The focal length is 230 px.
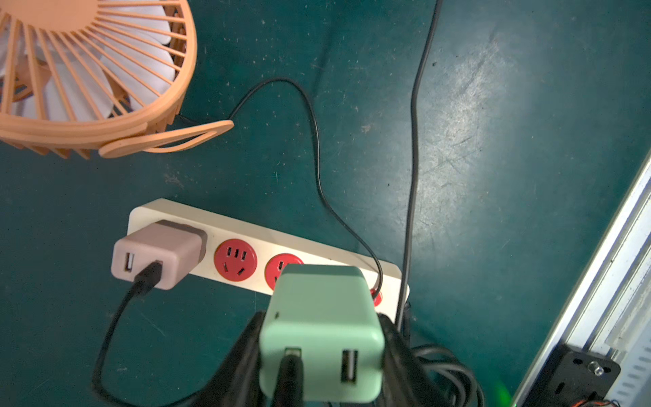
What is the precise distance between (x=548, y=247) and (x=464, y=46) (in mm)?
201

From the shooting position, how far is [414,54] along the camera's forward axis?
191mm

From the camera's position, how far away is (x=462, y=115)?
0.201 m

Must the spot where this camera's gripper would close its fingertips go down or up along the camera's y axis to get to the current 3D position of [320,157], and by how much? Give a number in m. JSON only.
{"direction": "up", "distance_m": 0.084}

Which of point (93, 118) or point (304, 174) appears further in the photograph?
point (304, 174)

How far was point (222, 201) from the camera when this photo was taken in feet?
0.695

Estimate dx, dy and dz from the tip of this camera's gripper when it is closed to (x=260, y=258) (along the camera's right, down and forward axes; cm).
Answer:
(-5.2, -0.2, 9.8)

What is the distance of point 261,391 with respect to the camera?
76 millimetres

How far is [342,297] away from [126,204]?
22.7cm

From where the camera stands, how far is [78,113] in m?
0.109

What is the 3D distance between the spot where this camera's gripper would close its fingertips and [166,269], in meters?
0.109

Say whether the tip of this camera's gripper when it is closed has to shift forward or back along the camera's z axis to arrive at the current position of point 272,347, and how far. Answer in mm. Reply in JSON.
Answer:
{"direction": "back", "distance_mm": 23}

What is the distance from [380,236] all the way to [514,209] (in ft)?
0.431

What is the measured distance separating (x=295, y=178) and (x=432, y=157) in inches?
4.98

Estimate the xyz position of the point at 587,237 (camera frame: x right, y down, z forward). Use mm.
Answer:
(266, 38, 227)

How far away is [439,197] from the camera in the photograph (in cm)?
21.5

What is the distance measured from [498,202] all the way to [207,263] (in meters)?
0.272

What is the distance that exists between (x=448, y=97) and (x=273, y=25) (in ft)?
0.518

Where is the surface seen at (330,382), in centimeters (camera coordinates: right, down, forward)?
(0.2, 5.6, 7.4)

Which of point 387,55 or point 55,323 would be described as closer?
point 387,55

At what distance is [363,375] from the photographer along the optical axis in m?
0.074

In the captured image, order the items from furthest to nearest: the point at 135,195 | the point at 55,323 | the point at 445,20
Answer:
the point at 55,323 > the point at 135,195 > the point at 445,20

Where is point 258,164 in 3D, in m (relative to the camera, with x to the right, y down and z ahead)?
(-0.058, -0.028, 0.206)

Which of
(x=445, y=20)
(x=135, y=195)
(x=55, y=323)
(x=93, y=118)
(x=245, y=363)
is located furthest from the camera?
(x=55, y=323)

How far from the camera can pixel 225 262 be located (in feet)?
0.629

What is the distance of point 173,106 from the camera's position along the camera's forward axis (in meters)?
0.134
